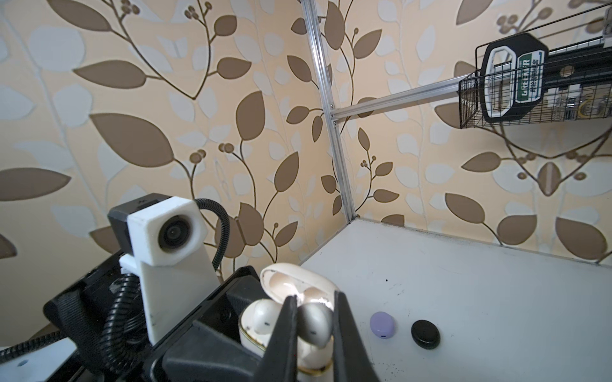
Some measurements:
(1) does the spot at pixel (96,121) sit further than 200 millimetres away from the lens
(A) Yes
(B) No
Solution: A
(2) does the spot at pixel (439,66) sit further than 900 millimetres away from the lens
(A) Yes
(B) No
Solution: B
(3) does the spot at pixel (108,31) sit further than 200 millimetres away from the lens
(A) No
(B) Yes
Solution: B
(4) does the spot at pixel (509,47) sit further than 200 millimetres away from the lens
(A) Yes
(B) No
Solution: A
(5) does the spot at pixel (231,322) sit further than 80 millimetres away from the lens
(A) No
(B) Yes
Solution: B
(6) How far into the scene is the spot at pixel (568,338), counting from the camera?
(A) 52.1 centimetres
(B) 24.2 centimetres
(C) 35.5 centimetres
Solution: C
